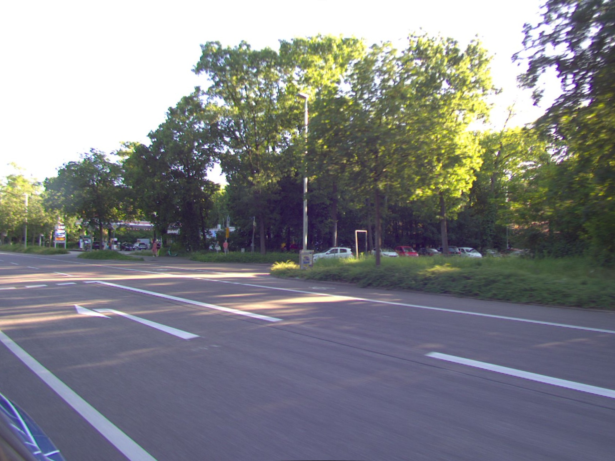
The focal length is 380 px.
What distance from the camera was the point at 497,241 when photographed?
50.2m

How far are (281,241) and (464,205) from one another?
21.4 m

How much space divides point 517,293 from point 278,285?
8.17 m

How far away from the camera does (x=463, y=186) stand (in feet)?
89.8

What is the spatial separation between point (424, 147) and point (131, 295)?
10.0 metres

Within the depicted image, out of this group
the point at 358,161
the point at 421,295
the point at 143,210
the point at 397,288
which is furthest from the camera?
the point at 143,210

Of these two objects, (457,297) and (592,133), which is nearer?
(592,133)

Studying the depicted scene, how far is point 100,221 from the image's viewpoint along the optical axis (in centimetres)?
3662

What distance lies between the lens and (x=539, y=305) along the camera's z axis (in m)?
9.74

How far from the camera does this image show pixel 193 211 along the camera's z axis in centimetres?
3899

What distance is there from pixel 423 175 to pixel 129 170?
39.4 meters

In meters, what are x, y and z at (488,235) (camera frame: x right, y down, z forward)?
(22.60, 0.62, 46.90)

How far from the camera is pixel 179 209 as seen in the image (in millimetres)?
42864

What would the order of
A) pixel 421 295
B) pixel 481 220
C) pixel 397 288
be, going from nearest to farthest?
pixel 421 295
pixel 397 288
pixel 481 220

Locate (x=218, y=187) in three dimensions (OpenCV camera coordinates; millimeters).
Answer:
(-10679, -5036, 46692)

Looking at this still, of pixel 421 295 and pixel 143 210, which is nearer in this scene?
pixel 421 295

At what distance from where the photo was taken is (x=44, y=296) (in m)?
10.9

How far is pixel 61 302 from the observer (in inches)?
383

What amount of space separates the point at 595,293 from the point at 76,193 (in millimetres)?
40682

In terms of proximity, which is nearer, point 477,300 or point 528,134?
point 528,134

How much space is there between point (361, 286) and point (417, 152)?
5.01 m

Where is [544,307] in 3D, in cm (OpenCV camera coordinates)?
(602, 190, 949)

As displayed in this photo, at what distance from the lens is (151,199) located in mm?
36982
